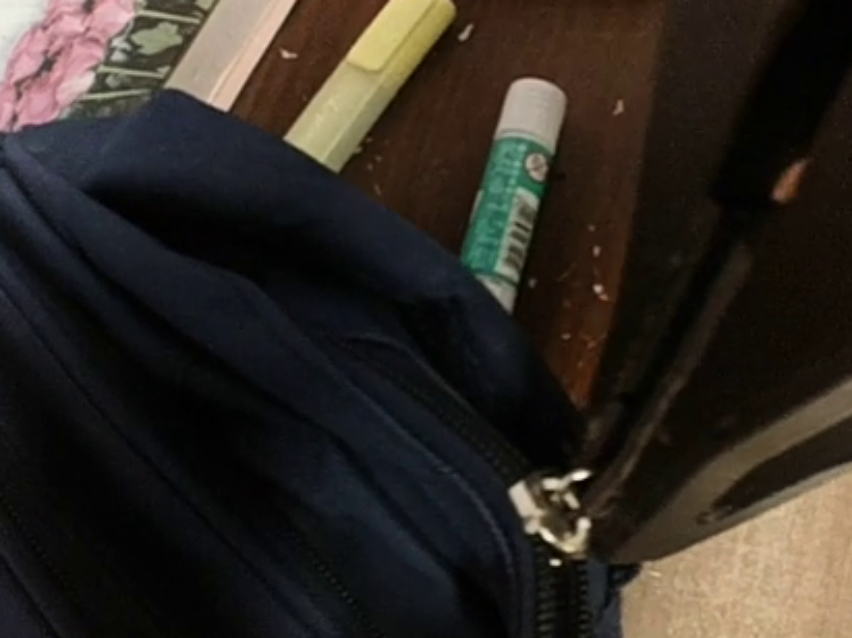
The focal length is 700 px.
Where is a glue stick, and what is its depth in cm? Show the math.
Location: (513, 185)
Opposite edges: (481, 182), (539, 198)
Span in pixels = √((539 − 481)² + (198 − 182)²) = 60 px
Actual span ≈ 1.8 cm
Distance = focal length × actual span ÷ span in pixels = 700 × 1.8 ÷ 60 = 21.0 cm
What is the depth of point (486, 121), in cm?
23.1
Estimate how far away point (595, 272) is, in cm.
21.7
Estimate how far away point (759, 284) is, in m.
0.062
